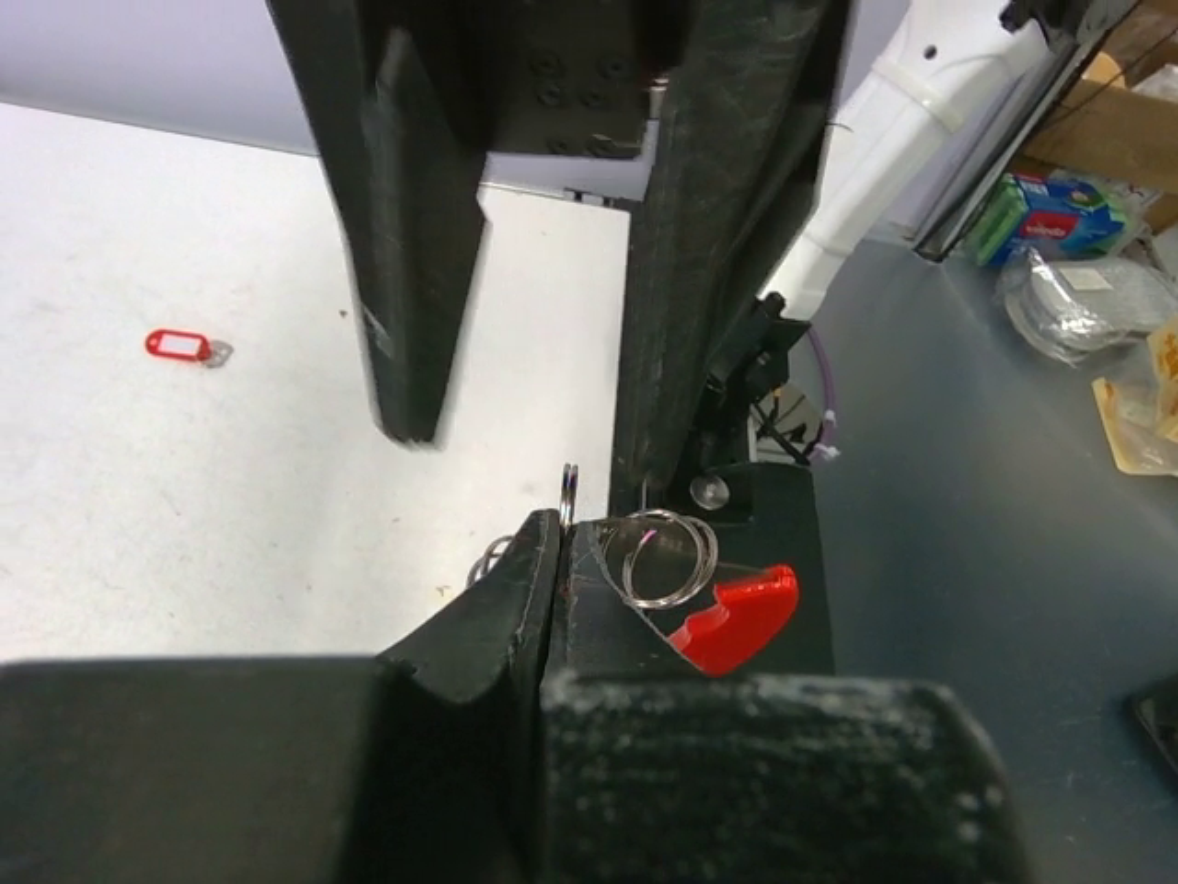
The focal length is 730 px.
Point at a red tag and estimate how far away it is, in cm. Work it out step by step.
Pixel: (166, 341)
Opposite edges: (146, 340), (209, 349)
Apparent span = √((209 - 146)² + (349 - 340)²) = 64 px
Physical span ≈ 5.0 cm
Distance = focal length · physical span / apparent span = 730 · 5.0 / 64 = 57.0 cm
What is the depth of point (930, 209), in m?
0.730
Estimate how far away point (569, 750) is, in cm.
3.2
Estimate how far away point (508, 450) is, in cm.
54.8
